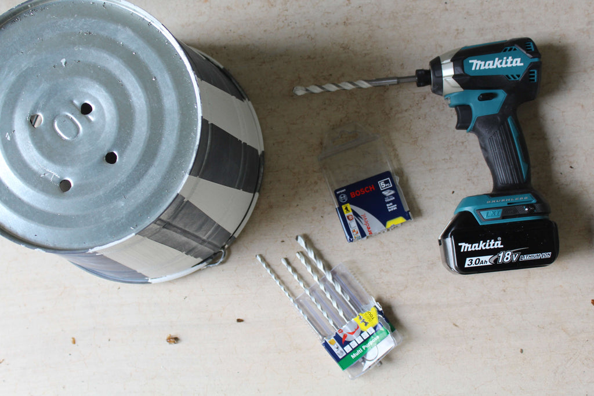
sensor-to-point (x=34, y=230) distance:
40.5cm
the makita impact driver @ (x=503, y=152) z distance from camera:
49.9cm
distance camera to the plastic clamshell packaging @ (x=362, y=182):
53.9cm
